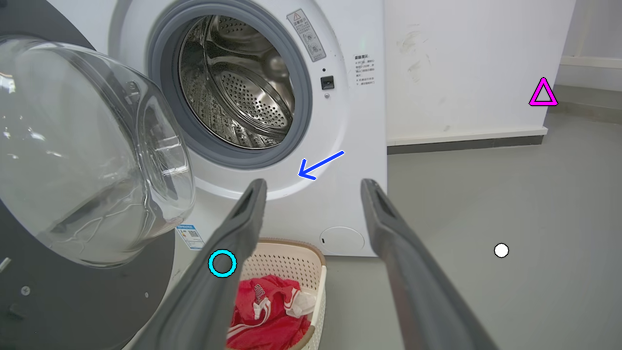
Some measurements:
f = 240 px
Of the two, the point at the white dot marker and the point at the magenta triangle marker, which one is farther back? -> the point at the magenta triangle marker
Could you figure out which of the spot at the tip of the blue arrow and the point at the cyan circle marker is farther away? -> the spot at the tip of the blue arrow
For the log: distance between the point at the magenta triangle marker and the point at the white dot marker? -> 69.3 cm
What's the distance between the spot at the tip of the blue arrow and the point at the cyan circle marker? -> 47.4 cm
